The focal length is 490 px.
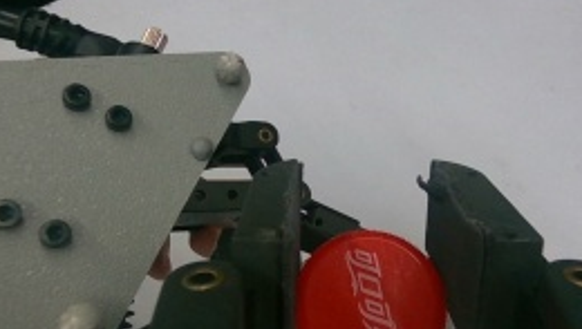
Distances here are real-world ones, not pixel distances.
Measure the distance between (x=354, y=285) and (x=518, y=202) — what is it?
9.23 inches

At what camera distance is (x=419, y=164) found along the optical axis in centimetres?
31.2

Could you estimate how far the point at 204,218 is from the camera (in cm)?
14.4

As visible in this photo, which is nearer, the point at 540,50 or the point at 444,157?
the point at 444,157

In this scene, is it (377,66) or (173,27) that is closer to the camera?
(377,66)

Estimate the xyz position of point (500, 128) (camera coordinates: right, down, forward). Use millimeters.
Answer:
(140, -24, 316)

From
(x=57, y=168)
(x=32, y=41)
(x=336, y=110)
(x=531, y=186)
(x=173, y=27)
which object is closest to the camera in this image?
(x=57, y=168)

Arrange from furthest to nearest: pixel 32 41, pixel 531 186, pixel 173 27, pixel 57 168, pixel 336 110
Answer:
1. pixel 173 27
2. pixel 336 110
3. pixel 531 186
4. pixel 32 41
5. pixel 57 168

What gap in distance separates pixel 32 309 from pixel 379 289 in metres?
0.06

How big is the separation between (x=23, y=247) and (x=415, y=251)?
6.4 cm

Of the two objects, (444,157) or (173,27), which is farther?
(173,27)

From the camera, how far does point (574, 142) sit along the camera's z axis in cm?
30.4

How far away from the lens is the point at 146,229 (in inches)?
2.64

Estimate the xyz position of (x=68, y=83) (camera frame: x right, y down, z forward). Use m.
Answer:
(-0.029, -0.011, 0.067)

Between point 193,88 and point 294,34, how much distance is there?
316 millimetres

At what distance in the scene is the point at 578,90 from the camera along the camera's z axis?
0.32 metres

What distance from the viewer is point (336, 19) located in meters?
0.38

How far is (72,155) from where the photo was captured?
6.5 centimetres

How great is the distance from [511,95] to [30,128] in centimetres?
32.6

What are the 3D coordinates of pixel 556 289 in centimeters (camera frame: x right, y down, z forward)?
(4.5, 2.1, 7.9)

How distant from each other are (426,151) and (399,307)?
0.24 metres

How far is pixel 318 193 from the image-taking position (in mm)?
311

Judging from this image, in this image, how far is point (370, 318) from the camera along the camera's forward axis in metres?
0.09
